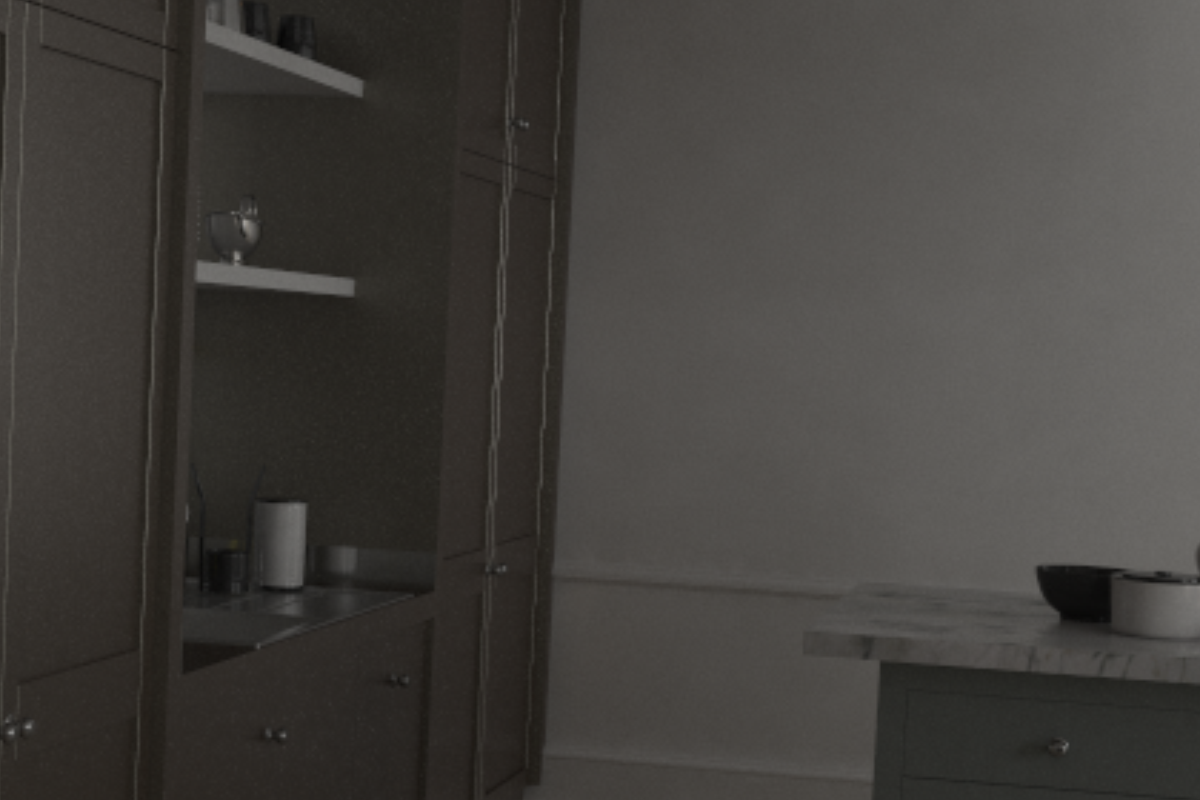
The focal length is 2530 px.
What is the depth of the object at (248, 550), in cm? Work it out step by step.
Edge pixels: (259, 466), (258, 590)
Physical size ≈ 22.2 cm
Size in the image = √((259 - 258)² + (590 - 466)²) = 124 px
Distance = focal length × physical size / size in the image = 2530 × 22.2 / 124 = 453.0 cm
